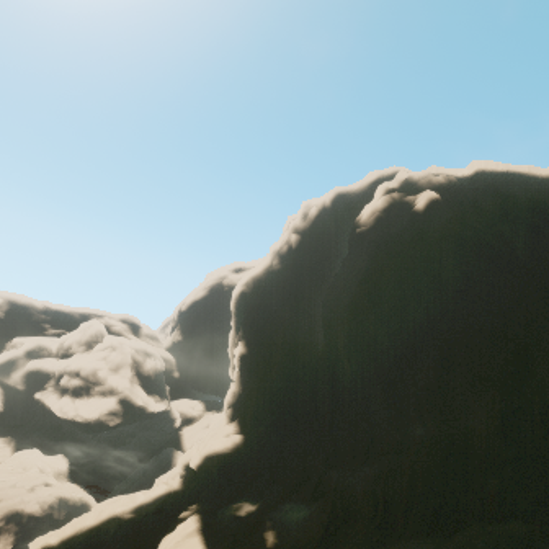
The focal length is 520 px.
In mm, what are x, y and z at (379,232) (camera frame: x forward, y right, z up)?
(31094, 6222, 2589)

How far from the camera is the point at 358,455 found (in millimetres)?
34242

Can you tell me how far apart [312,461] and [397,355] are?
8328 mm

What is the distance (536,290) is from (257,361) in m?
17.1

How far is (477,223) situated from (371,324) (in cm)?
862

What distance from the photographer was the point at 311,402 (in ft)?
112

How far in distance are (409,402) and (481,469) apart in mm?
5042

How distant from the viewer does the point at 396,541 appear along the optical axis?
2919 cm

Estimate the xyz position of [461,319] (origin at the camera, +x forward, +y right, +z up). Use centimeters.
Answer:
(3059, 1065, -242)

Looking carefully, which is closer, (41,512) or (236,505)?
(236,505)

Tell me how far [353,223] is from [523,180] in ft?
35.3

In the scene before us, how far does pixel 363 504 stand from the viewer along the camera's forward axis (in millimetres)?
30898

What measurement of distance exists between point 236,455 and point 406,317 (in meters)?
13.2

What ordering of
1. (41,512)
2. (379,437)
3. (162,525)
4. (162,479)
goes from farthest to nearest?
1. (41,512)
2. (162,479)
3. (379,437)
4. (162,525)

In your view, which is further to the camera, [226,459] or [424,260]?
[226,459]

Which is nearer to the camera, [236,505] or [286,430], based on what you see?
[236,505]

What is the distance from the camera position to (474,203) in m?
31.5

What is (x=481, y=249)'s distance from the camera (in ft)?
99.3

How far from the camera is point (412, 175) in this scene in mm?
33018

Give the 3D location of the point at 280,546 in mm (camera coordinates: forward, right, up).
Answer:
(28589, 253, -13916)

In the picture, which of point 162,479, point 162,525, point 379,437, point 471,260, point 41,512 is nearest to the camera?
point 471,260

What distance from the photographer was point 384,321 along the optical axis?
31.3 m

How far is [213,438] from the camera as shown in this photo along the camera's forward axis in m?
34.2
